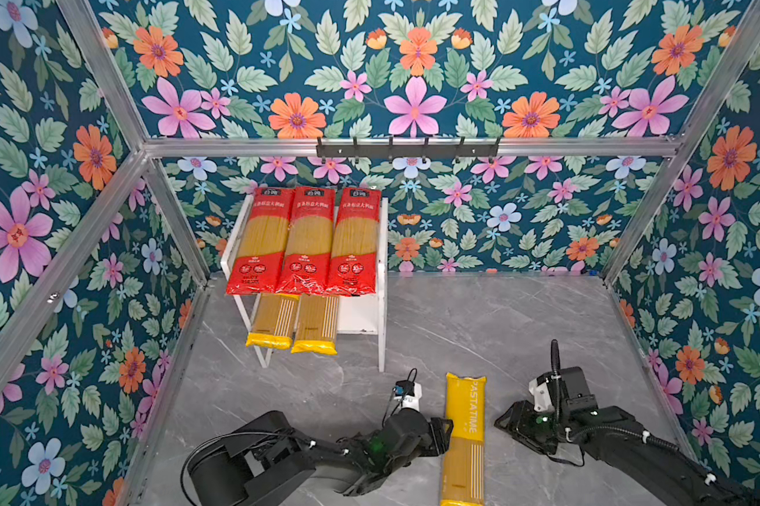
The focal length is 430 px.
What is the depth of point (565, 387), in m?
0.71
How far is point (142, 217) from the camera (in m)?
1.00
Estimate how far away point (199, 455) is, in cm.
49.4
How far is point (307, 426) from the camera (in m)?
0.95
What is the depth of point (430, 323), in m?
1.13
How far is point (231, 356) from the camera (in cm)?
106.8
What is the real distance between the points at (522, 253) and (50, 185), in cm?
108.8
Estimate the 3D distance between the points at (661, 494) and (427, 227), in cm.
80.5
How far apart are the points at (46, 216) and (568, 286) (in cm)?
120.2
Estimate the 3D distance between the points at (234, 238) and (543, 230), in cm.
80.3
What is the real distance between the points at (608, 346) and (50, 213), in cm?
122.0
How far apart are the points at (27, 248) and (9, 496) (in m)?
0.39
